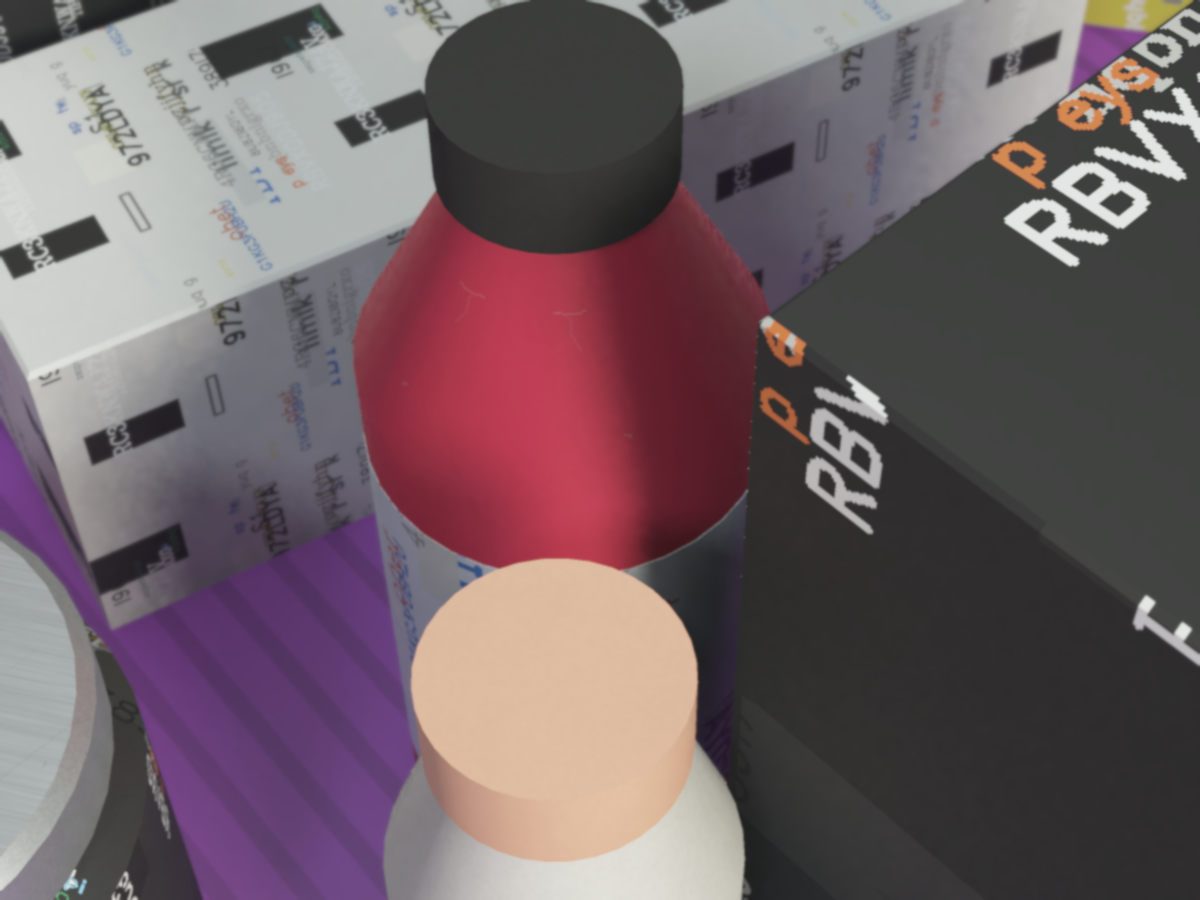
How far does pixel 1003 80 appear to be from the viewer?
0.402 meters

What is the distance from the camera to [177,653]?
37.8cm

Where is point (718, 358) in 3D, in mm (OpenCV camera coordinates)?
(15, -11, 270)

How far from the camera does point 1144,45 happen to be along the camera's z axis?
23.3cm

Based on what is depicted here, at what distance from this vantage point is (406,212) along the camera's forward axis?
0.348m

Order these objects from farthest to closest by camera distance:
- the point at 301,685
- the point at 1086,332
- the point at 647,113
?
the point at 301,685 → the point at 647,113 → the point at 1086,332

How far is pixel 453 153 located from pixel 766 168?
147 millimetres

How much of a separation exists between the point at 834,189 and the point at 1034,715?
201mm

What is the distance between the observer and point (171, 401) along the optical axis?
34.7cm

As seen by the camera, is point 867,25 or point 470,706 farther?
point 867,25

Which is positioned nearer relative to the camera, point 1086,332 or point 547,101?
point 1086,332

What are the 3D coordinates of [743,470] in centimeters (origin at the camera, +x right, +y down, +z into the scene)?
(1.9, 0.3, 28.2)

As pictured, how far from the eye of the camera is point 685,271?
26.4 centimetres

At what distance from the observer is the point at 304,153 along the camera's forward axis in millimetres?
357

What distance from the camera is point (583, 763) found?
221 mm

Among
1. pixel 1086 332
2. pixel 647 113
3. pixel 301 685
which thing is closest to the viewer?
pixel 1086 332

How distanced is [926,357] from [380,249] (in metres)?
0.158

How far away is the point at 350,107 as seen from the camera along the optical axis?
36.4cm

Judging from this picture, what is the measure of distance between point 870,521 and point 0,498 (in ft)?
0.755

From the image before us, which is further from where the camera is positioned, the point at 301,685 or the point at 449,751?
the point at 301,685

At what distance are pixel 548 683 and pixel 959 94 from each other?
0.206 metres

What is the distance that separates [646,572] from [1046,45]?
0.553 feet

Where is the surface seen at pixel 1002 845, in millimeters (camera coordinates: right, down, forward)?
(43, 42, 232)
